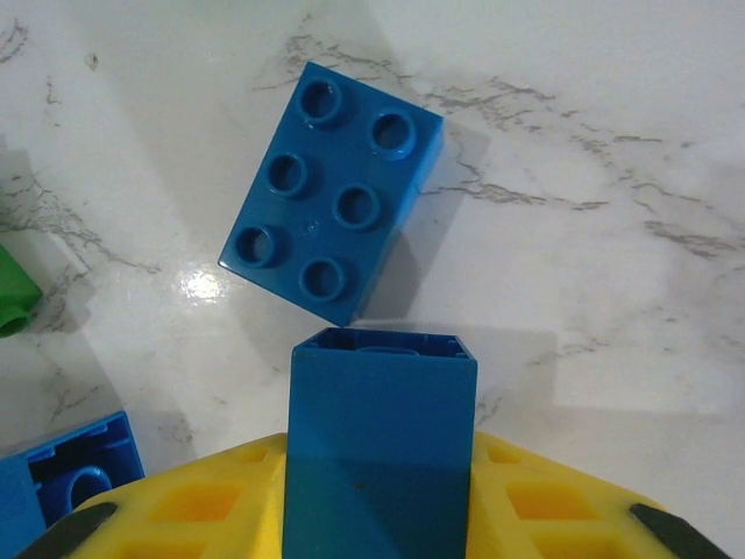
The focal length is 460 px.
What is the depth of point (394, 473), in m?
0.076
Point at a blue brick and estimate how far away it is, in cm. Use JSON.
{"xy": [50, 472], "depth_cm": 10.1}
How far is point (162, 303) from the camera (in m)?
0.122
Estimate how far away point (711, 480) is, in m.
0.101
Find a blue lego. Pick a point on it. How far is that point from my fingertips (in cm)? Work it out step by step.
Where the fingertips would meet: pixel (375, 460), depth ≈ 9.3 cm
Blue lego: pixel (353, 151), depth ≈ 9.2 cm
Ahead = object depth - fingertip depth = 9.2 - 9.3 = -0.1 cm
Right of the fingertips ≈ -0.4 cm
Down from the fingertips ≈ -6.2 cm
Straight-line distance = √(ahead² + right² + down²) = √((-0.1)² + (-0.4)² + (-6.2)²) = 6.2 cm
